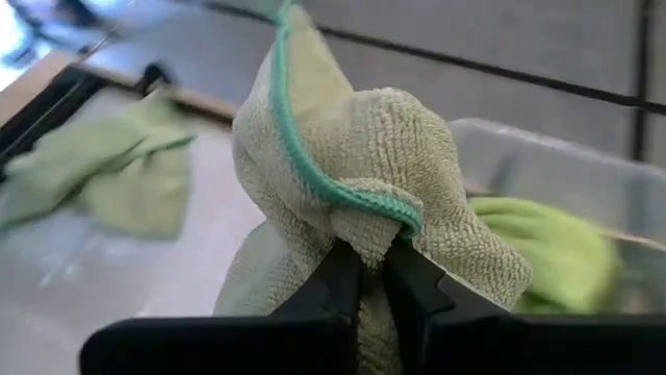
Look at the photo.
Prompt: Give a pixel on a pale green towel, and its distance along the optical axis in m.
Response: (364,188), 0.092 metres

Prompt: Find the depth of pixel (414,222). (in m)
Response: about 0.092 metres

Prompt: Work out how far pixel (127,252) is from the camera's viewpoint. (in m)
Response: about 0.466 metres

